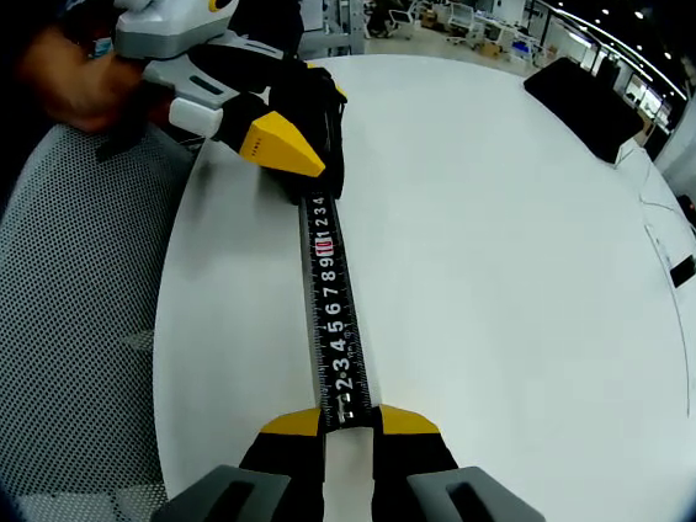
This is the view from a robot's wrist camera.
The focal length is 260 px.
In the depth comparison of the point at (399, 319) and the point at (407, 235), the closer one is the point at (399, 319).
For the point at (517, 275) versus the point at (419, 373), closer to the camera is the point at (419, 373).
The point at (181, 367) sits 0.133 m from the camera.
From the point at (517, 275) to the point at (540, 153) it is 0.185 m.
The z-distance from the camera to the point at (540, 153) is 0.224 m.
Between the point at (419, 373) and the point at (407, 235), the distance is 0.090 m.
